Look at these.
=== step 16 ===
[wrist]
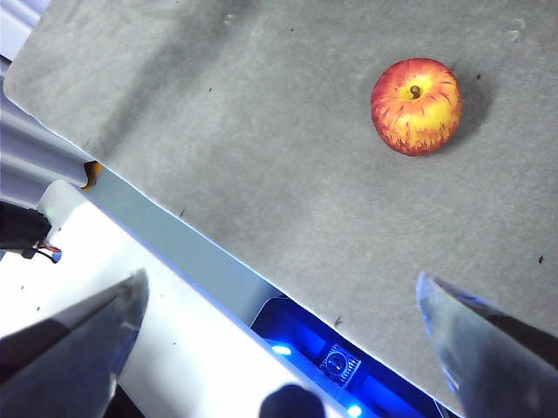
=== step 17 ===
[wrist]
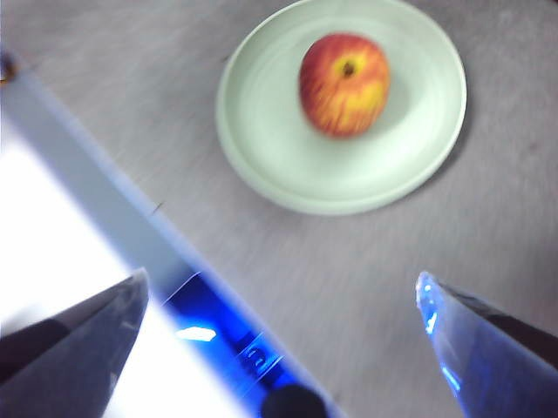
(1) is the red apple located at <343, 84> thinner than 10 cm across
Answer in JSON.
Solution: {"estimate": true}
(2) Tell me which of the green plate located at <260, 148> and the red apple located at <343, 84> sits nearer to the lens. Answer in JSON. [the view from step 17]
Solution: {"estimate": "red apple"}
